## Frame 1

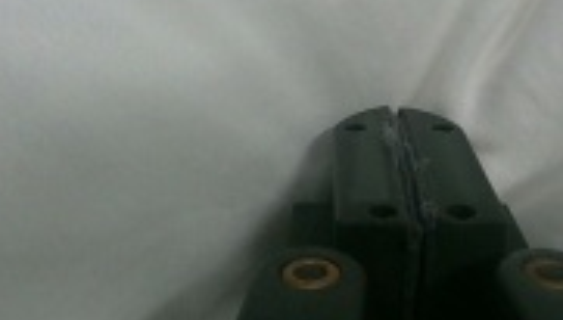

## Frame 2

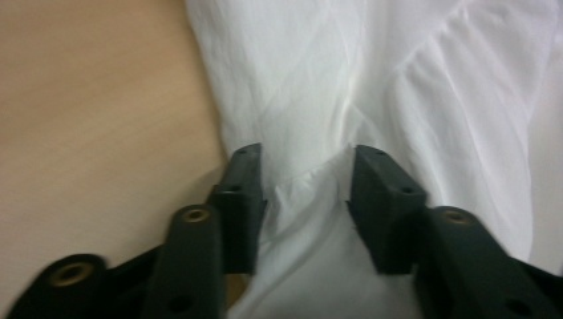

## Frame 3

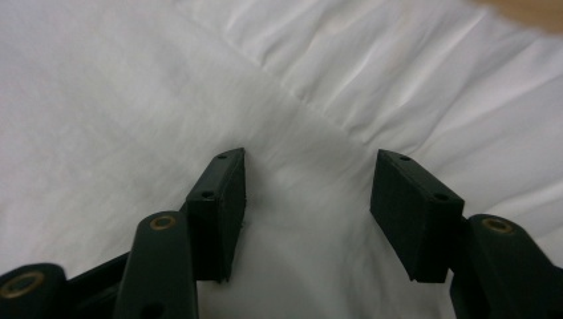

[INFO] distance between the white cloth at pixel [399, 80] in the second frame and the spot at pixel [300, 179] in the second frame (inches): 3
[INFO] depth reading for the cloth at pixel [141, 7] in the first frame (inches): 5
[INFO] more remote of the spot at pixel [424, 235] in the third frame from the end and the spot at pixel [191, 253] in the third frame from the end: spot at pixel [191, 253] in the third frame from the end
